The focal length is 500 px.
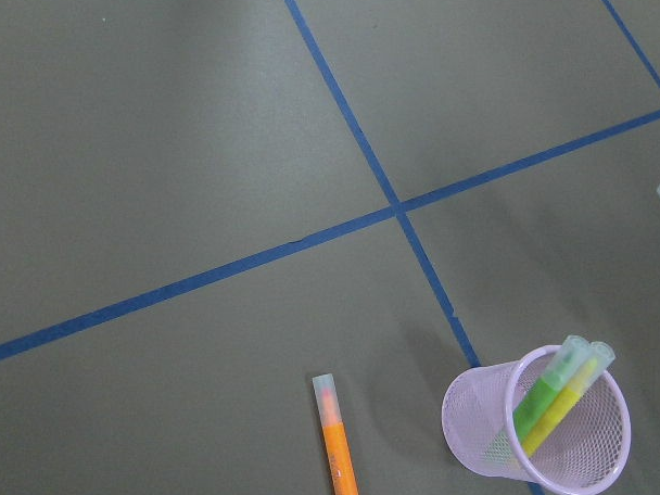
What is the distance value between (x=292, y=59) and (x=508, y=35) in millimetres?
252

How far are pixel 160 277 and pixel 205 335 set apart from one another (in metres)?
0.056

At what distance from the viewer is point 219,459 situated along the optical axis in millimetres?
347

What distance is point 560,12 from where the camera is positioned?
58.4cm

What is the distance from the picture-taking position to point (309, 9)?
49.3cm

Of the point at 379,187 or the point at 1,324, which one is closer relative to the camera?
the point at 1,324

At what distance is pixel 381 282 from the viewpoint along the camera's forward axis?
1.374 ft

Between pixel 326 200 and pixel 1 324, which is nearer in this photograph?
pixel 1 324

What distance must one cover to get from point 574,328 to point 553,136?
201mm

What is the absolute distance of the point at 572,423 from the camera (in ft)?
1.187

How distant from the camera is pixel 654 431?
1.432ft

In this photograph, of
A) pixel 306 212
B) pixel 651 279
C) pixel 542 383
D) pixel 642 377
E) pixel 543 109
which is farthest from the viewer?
pixel 543 109

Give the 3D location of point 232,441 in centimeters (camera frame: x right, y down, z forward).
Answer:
(-6.8, 13.5, 35.3)

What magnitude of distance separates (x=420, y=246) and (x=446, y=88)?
17.6 cm

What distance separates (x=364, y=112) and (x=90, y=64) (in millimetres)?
237

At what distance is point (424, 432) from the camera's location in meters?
0.388

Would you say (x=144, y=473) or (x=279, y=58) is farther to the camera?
(x=279, y=58)

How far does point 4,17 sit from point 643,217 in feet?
2.028

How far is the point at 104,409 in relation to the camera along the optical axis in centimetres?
34.0

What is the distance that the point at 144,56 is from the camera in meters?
0.432

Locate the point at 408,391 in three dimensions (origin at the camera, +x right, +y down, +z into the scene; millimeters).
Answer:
(62, 113, 395)

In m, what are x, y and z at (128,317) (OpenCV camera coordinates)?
(-0.144, 0.050, 0.362)

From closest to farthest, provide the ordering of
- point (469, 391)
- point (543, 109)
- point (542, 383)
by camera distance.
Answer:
point (542, 383)
point (469, 391)
point (543, 109)
